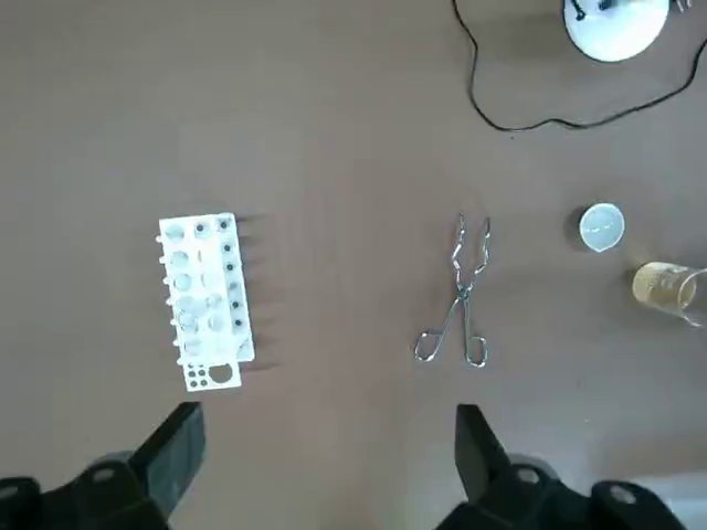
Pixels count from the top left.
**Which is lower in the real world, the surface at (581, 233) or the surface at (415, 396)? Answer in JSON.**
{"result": "surface at (415, 396)"}

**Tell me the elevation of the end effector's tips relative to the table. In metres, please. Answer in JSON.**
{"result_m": 0.474}

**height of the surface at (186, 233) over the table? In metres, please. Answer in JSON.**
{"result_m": 0.086}

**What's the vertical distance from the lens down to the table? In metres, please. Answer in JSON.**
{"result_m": 0.620}

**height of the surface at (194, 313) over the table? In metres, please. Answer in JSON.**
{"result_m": 0.093}

